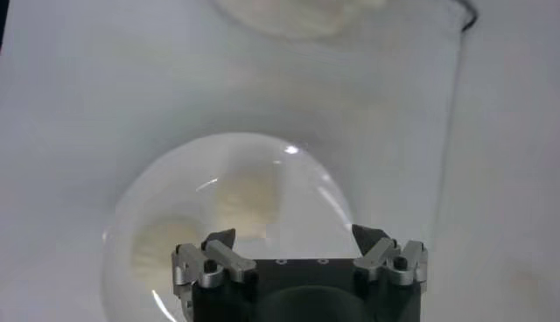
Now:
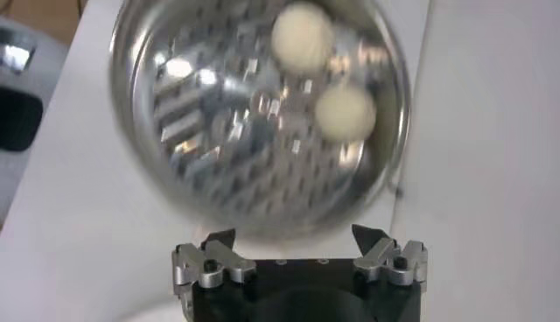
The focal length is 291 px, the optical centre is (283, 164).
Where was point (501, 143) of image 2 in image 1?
out of view
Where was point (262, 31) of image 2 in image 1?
out of view
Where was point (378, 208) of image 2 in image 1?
[445, 48]
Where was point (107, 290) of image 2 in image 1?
[147, 131]
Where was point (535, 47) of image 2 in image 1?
out of view
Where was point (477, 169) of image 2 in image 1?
out of view
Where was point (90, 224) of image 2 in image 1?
[115, 51]
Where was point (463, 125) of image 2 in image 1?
out of view
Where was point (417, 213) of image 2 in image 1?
[500, 38]
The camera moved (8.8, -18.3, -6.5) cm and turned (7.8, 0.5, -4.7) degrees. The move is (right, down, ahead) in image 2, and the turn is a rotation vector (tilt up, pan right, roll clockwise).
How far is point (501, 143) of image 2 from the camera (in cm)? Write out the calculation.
Match in image 1: out of view, so can't triangulate
Depth by eye ≈ 39.9 cm
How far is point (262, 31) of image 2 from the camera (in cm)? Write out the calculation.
Match in image 1: out of view, so can't triangulate
Depth by eye ≈ 34.7 cm
